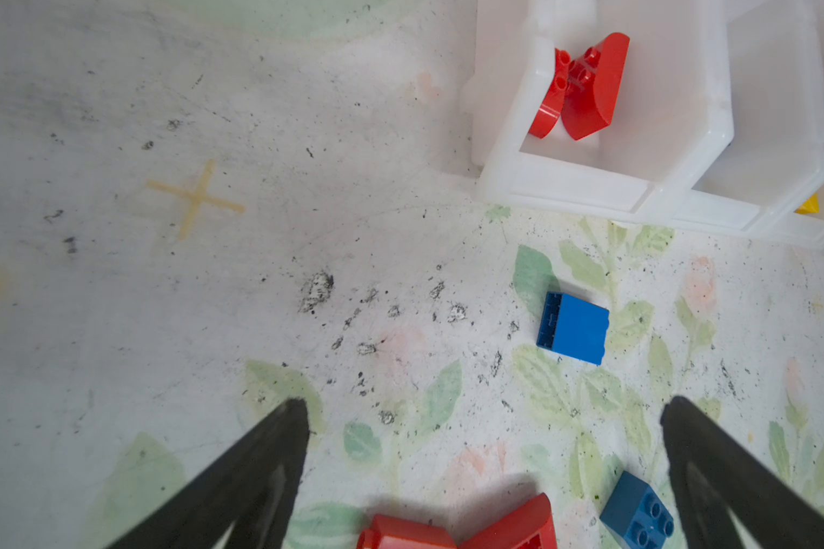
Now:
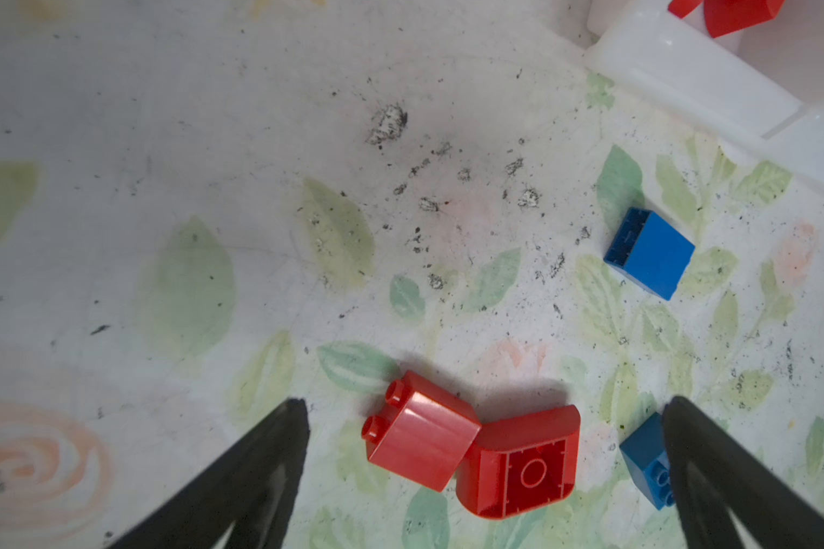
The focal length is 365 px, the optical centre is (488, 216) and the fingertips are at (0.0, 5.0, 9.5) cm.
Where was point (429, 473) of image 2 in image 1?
out of view
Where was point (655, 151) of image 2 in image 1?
[555, 239]
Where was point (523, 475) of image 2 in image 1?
out of view
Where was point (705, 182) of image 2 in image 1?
[605, 250]
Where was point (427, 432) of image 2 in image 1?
out of view
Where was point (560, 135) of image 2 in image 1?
[472, 251]
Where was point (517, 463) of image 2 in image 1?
out of view
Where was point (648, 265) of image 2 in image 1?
[572, 340]
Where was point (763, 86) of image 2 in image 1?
[614, 178]
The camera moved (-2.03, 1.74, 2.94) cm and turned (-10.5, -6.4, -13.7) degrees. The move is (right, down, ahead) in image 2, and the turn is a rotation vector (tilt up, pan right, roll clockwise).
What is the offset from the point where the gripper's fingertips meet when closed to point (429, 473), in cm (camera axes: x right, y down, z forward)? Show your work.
Same point in image 1: out of view, so can't triangulate
Estimated depth ≈ 15.0 cm
Right of the camera ≈ -2.4 cm
Down from the camera ≈ 9.9 cm
Offset = (right, down, depth) − fingertips = (-2.4, 9.9, 15.0) − (0.0, 5.0, 9.5) = (-2.4, 4.9, 5.5) cm
Between the fingers? no
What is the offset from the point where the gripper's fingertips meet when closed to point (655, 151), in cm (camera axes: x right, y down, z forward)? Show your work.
Same point in image 1: (555, 239)
Lens distortion: small
Corrected for the turn = (555, 239) rotated by (10.5, 6.4, 13.7) degrees = (598, 193)
Disparity in x = 598 − 655 = -57 px
Pixels from centre = 598 − 488 = 110 px
Depth = (focal length × move right − pixels from centre × move ahead) / disparity = (365 × (-2.03) − 110 × 2.94) / (-57) = (-740.95 − 323.4) / (-57) = -1064.35 / (-57) = 18.7 cm
Right of the camera ≈ 8.5 cm
Down from the camera ≈ -3.1 cm
Offset = (right, down, depth) − fingertips = (8.5, -3.1, 18.7) − (0.0, 5.0, 9.5) = (8.5, -8.1, 9.2) cm
Between the fingers? no
